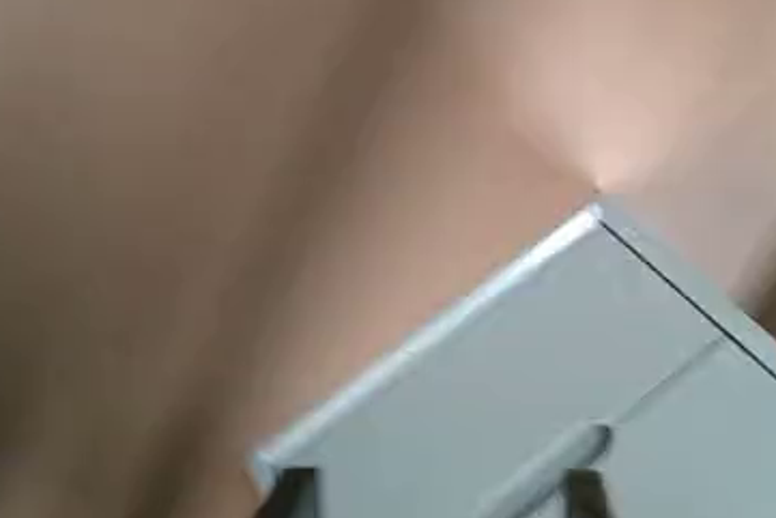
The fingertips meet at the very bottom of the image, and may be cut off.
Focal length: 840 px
Input: How distant is the drawer at (467,443) from the gripper fingertips? [metres] Answer in JSON.
Output: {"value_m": 0.418}
